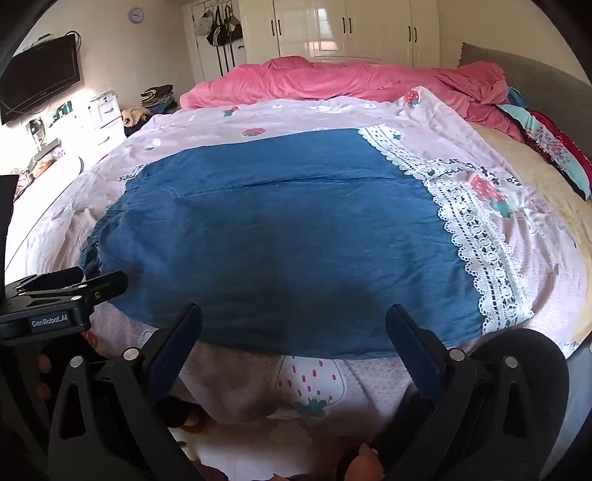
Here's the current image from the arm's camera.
### What depth would a depth sensor at the camera report for point 211,57, in inches? Return JSON.
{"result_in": 92.6}

### Would you say point 343,359 or point 409,328 is farther from the camera? Return JSON.
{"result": "point 343,359"}

### Distance, point 432,164 to point 343,359, in inches? Return JSON.
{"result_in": 12.9}

### Compare the depth of point 171,332 and point 196,240; which is closer to the camera? Return JSON.
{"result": "point 171,332"}

### Given point 280,64 and point 432,164, return the one farther from the camera. Return JSON.
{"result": "point 280,64"}

### Calculate the distance from point 196,240 to point 280,64. [inches] Return JSON.
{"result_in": 64.3}

